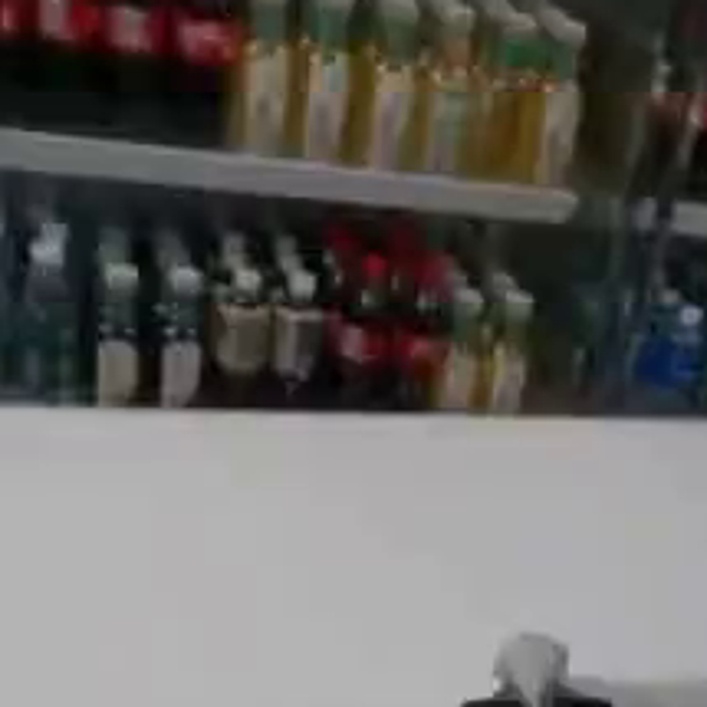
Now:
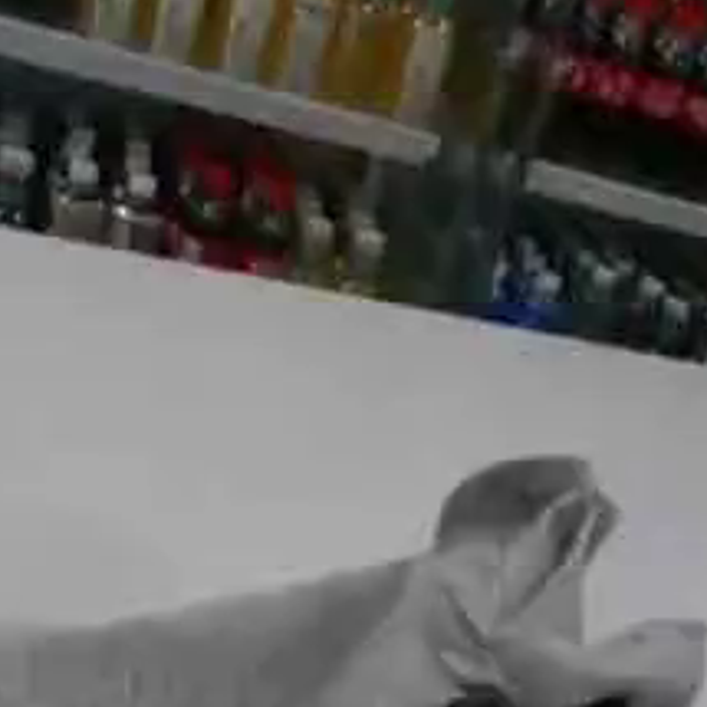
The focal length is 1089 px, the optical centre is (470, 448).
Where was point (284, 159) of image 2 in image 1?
[426, 234]
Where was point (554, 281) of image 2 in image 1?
[694, 312]
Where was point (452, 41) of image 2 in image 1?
[580, 100]
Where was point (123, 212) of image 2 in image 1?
[287, 313]
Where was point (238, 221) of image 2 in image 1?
[394, 304]
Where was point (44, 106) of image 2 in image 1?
[193, 218]
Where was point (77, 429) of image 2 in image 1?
[531, 628]
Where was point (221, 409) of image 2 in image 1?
[624, 578]
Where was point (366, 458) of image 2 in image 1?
out of view
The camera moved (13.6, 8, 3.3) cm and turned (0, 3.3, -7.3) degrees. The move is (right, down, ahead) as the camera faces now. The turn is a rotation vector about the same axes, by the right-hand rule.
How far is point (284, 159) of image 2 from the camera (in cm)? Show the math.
Same point in image 1: (426, 234)
Lens distortion: small
Corrected for the turn = (426, 234) rotated by (0, -3.3, 7.3) degrees = (391, 225)
Parallax in x = 391 - 284 = 107 px
Pixels from centre = 391 - 470 = -79 px
Depth = (focal length × move right - pixels from centre × move ahead) / parallax = (1089 × 13.6 - (-79) × 3.3) / 107 = (14810.4 - (-260.7)) / 107 = 15071.1 / 107 = 140.9 cm
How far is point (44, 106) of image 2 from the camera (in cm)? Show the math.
Same point in image 1: (193, 218)
Lens distortion: small
Corrected for the turn = (193, 218) rotated by (0, -3.3, 7.3) degrees = (158, 176)
Parallax in x = 158 - 44 = 114 px
Pixels from centre = 158 - 470 = -312 px
Depth = (focal length × move right - pixels from centre × move ahead) / parallax = (1089 × 13.6 - (-312) × 3.3) / 114 = (14810.4 - (-1029.6)) / 114 = 15840 / 114 = 138.9 cm
